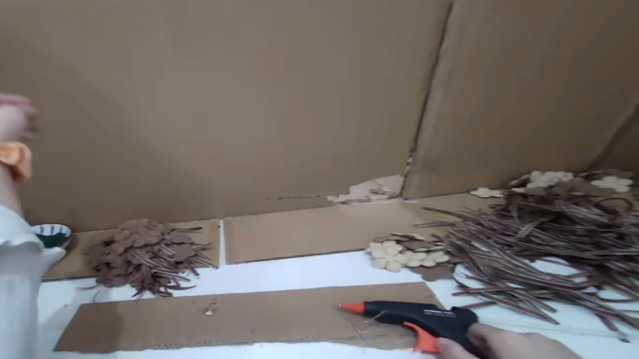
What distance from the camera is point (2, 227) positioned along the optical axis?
0.464ft

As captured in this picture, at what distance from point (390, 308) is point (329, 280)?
0.095 meters

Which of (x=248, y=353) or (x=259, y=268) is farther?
(x=259, y=268)

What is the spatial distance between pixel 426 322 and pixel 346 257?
0.506 ft

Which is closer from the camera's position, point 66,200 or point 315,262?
point 315,262

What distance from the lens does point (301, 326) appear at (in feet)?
0.973

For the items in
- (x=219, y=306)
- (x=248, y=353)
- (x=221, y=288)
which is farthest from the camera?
(x=221, y=288)

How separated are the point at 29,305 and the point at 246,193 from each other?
1.497 ft

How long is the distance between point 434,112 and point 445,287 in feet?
1.200

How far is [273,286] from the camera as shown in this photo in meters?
0.366

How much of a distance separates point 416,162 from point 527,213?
191mm

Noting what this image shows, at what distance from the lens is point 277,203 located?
590mm

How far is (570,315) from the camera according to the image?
0.349 metres

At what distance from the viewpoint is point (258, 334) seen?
280 millimetres

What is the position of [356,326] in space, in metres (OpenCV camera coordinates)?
(0.042, 0.202, 0.303)

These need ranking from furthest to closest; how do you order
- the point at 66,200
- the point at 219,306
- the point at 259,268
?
the point at 66,200
the point at 259,268
the point at 219,306

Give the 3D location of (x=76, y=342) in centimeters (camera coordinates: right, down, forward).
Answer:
(-25.8, 23.0, 23.7)

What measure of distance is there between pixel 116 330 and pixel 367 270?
0.326 m

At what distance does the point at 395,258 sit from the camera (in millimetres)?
422

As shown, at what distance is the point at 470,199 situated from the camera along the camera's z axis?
63.9 centimetres

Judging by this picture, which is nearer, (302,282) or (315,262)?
(302,282)

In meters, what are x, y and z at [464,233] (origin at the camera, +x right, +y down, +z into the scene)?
(0.203, 0.110, 0.502)

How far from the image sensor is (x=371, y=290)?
37.0 centimetres
